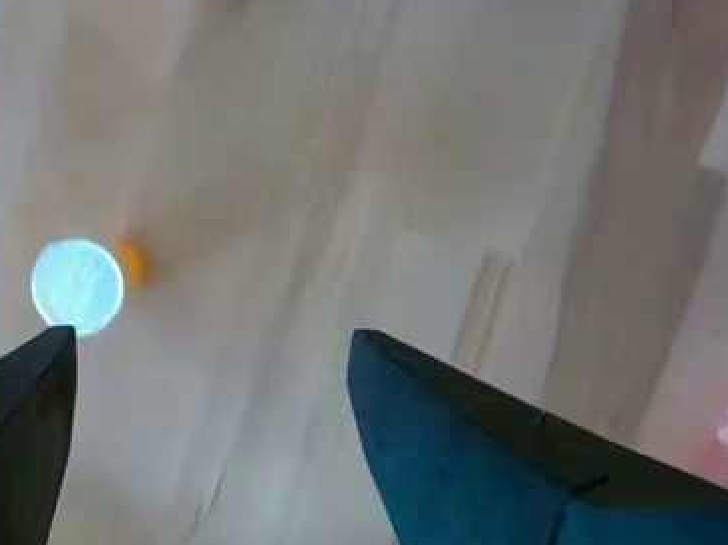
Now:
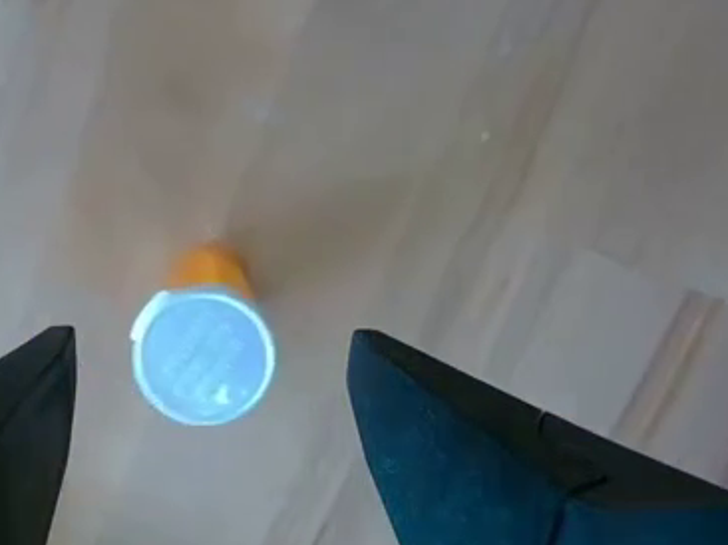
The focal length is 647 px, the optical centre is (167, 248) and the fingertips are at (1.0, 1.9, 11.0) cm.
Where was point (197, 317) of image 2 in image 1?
[73, 258]
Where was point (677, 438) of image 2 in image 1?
[499, 368]
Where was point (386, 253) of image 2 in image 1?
[249, 237]
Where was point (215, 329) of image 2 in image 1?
[85, 266]
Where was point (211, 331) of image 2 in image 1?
[81, 267]
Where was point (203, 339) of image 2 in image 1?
[75, 272]
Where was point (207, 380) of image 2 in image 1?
[81, 305]
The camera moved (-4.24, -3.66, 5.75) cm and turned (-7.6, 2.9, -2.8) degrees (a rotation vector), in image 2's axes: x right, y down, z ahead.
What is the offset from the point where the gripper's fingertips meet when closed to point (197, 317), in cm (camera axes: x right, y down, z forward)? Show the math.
Match in image 1: (73, 258)
Lens distortion: small
Corrected for the turn = (73, 258) rotated by (7.6, -2.9, 2.8) degrees = (40, 166)
Shift in x = 40 - 197 = -157 px
Pixels from centre = 40 - 167 = -127 px
Depth = (focal length * move right - pixels from centre * move ahead) / shift = (647 * (-4.24) - (-127) * 5.75) / (-157) = (-2743.28 - (-730.25)) / (-157) = -2013.03 / (-157) = 12.8 cm
Right of the camera = (x - centre x) * depth / focal length = (197 - 167) * 12.8 / 647 = 0.6 cm
Down from the camera = (y - centre y) * depth / focal length = (317 - 248) * 12.8 / 647 = 1.4 cm
From the fingertips = (right, down, depth) - fingertips = (0.6, 1.4, 12.8) - (1.0, 1.9, 11.0) = (-0.4, -0.5, 1.8) cm
Would the fingertips close on that exact spot? no
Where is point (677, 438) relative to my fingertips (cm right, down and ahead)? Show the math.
Match in image 1: (499, 368)
Lens distortion: small
Corrected for the turn = (499, 368) rotated by (7.6, -2.9, 2.8) degrees = (450, 294)
Shift in x = 450 - 677 = -227 px
Pixels from centre = 450 - 167 = 283 px
Depth = (focal length * move right - pixels from centre * move ahead) / shift = (647 * (-4.24) - 283 * 5.75) / (-227) = (-2743.28 - 1627.25) / (-227) = -4370.53 / (-227) = 19.3 cm
Right of the camera ~ 15.5 cm
Down from the camera ~ 5.8 cm
From the fingertips = (right, down, depth) - fingertips = (15.5, 5.8, 19.3) - (1.0, 1.9, 11.0) = (14.5, 3.9, 8.3) cm
Would the fingertips close on that exact spot? no
